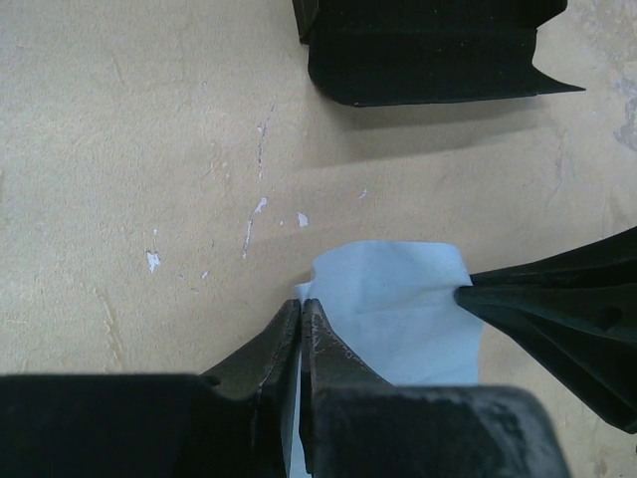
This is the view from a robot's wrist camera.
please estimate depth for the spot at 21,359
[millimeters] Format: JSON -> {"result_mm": 149}
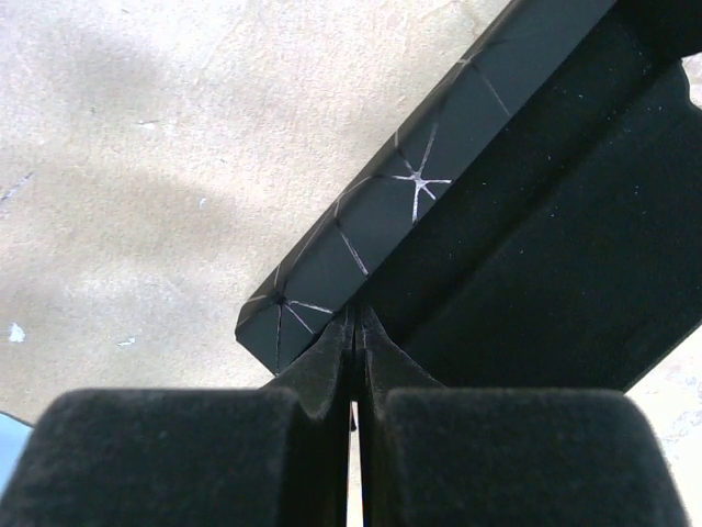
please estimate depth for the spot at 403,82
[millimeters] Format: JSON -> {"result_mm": 141}
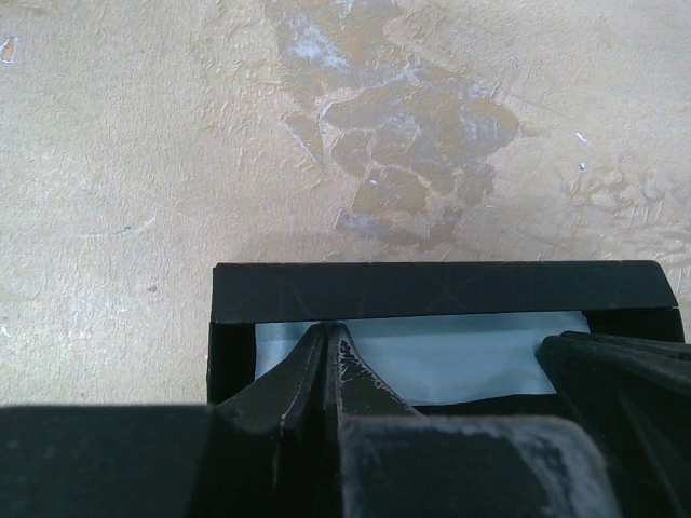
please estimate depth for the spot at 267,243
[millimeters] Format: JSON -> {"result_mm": 154}
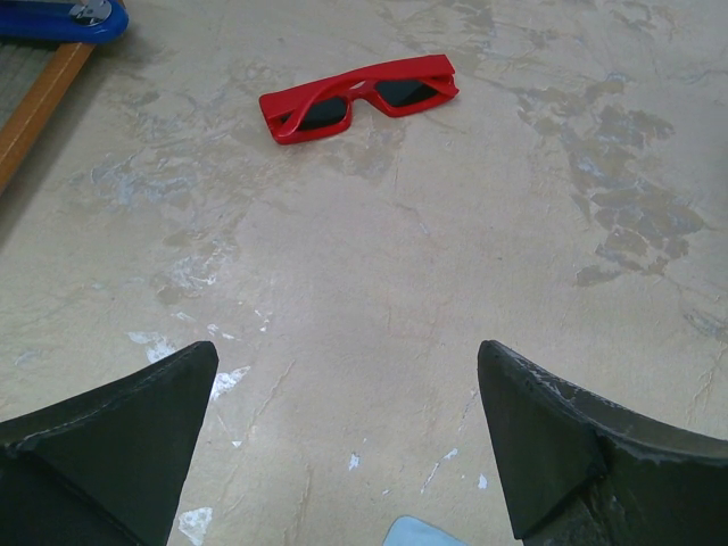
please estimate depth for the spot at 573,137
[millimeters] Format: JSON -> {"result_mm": 338}
